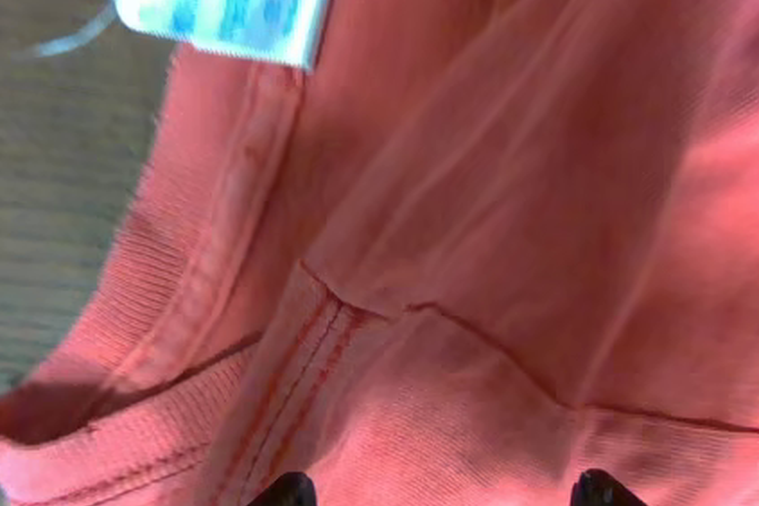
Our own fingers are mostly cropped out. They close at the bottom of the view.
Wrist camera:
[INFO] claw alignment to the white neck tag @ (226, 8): 0.037 meters left, 0.073 meters up
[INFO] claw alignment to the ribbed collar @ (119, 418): 0.061 meters left, 0.003 meters up
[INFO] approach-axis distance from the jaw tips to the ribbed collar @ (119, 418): 0.017 meters
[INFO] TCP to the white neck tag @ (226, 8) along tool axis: 0.039 meters
